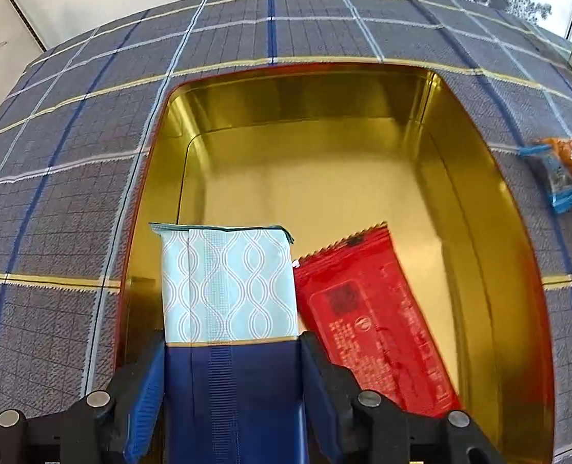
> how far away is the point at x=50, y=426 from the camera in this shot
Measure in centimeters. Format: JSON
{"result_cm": 5.3}
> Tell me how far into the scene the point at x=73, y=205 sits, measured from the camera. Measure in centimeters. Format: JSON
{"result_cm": 20.0}
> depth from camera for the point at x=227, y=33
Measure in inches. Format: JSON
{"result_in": 12.2}
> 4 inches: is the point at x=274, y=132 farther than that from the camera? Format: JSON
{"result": true}
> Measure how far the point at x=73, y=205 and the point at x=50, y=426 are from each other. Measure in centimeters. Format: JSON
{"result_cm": 19.3}
